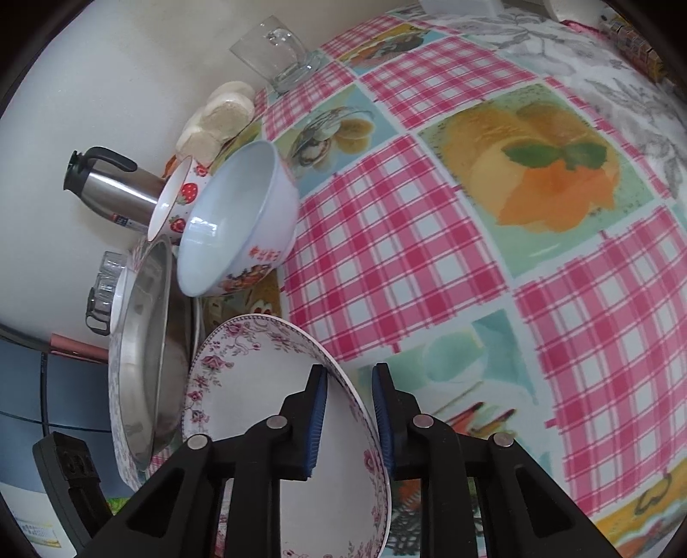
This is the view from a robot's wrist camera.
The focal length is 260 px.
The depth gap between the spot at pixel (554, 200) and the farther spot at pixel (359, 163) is 7 cm.
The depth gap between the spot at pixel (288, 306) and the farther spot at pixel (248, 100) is 12 cm.
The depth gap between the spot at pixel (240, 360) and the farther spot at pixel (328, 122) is 3 cm.
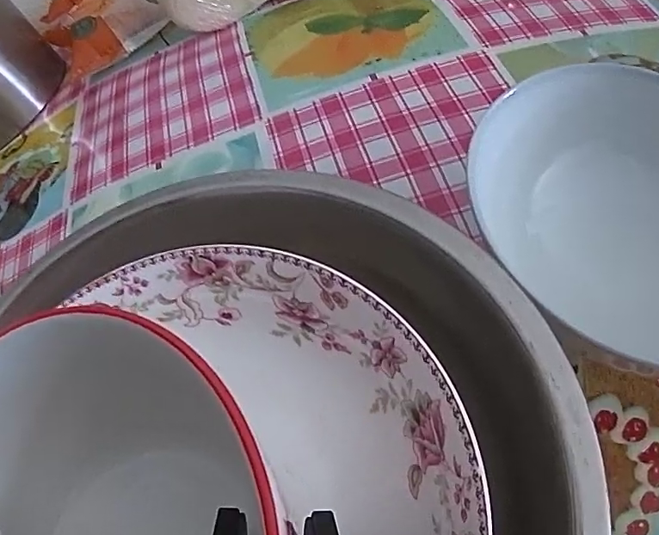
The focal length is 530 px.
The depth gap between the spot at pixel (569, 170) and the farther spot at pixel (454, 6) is 11 cm.
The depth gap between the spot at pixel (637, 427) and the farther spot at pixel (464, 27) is 12 cm.
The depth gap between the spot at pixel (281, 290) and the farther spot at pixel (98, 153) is 14 cm.
